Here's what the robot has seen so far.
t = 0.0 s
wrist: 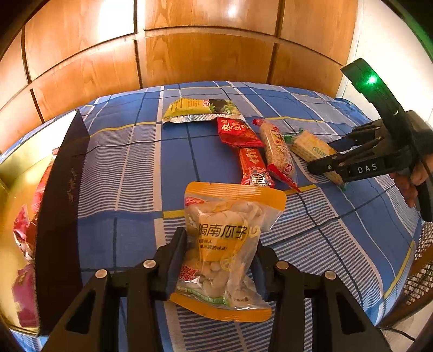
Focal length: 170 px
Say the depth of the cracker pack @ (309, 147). roughly 7.3 inches
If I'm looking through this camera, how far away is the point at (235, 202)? roughly 4.0 inches
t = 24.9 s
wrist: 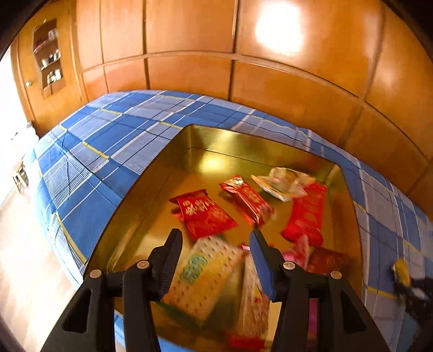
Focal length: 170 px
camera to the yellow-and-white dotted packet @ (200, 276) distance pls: roughly 5.6 inches
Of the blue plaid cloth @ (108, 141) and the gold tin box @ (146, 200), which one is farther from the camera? the blue plaid cloth
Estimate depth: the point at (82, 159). roughly 10.9 inches
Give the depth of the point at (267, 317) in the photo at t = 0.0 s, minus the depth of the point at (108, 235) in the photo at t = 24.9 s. -2.4 inches
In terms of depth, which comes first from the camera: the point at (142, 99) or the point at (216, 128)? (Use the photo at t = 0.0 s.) the point at (216, 128)
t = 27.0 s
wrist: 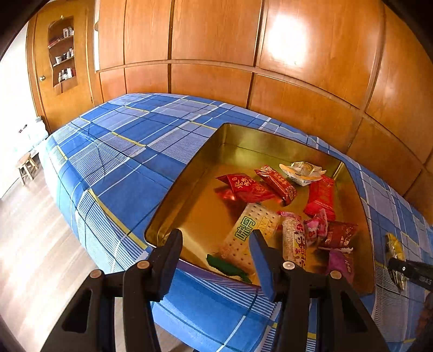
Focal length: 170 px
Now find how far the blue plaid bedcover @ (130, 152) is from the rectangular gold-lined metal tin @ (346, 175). roughly 17.5 inches
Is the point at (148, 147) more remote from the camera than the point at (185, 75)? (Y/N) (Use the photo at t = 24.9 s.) N
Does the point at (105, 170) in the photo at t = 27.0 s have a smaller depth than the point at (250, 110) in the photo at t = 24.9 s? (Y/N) Y
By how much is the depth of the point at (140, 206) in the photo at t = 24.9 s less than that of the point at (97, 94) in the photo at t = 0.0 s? 4.9 inches
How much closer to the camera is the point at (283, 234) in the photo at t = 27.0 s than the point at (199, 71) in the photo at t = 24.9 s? 10.1 inches
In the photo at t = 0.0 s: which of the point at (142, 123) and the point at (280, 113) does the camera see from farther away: the point at (280, 113)
